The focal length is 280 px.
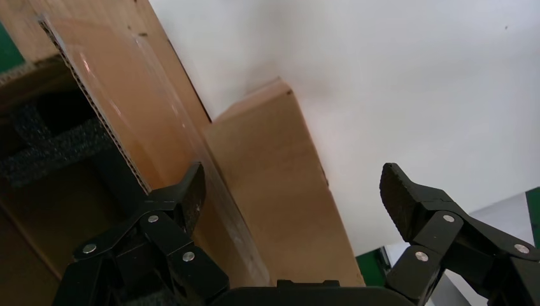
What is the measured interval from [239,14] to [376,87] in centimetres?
18.2

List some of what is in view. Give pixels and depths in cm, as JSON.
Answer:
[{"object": "small box", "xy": [267, 146], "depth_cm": 14.9}]

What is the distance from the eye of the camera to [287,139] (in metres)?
0.147

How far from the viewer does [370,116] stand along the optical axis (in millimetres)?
351

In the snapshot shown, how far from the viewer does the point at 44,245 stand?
1.299ft

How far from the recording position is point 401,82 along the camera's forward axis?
0.336 m

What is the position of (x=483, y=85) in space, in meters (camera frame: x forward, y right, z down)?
(0.339, 0.263, -0.088)

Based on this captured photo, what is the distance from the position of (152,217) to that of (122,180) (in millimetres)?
426

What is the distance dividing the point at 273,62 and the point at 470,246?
278 mm

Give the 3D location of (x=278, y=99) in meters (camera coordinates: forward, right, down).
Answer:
(0.139, 0.004, -0.028)

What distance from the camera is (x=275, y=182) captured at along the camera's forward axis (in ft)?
0.513

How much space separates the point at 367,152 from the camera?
36.9cm

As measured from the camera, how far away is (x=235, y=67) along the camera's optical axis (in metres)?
0.328

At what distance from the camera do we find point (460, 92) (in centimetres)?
34.2

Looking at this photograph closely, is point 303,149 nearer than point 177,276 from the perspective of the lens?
No

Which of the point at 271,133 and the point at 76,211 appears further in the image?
the point at 76,211

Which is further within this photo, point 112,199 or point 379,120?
point 112,199

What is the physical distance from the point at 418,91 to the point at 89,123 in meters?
0.402
